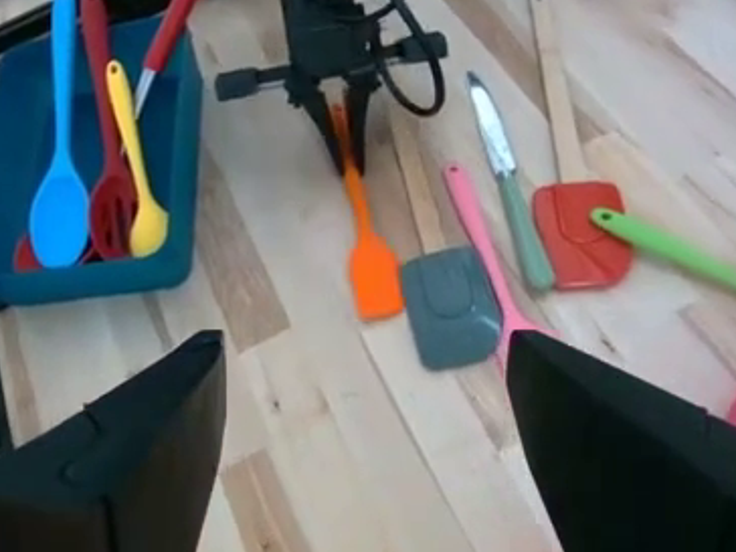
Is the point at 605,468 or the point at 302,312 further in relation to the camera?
the point at 302,312

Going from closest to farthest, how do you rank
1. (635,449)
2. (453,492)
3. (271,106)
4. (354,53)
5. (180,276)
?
1. (635,449)
2. (453,492)
3. (354,53)
4. (180,276)
5. (271,106)

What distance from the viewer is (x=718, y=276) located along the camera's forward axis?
1.526 ft

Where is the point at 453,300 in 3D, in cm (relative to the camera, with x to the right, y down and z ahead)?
(6.0, 1.7, 48.0)

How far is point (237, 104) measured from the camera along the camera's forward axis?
23.63 inches

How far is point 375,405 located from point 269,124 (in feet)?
0.900

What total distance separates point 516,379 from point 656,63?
0.537 meters

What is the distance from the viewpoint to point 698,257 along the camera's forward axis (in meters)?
0.470

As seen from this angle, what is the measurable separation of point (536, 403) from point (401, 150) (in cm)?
47.0

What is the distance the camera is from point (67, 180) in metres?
0.535

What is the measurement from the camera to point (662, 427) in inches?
2.94

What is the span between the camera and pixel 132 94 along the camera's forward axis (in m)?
0.552

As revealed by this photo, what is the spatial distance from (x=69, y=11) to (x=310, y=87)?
10.09 inches

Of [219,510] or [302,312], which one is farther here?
[302,312]

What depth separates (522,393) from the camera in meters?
0.104

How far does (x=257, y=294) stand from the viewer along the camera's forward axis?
51.2cm

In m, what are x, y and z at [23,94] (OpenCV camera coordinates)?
(-0.323, -0.170, 0.576)

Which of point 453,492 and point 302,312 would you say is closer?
point 453,492

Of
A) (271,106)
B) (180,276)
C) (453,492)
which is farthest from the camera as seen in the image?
(271,106)

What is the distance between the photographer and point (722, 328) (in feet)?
1.499

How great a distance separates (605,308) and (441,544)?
0.195 m

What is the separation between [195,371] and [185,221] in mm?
452

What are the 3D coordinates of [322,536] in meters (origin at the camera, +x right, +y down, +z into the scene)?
(-0.031, 0.168, 0.429)
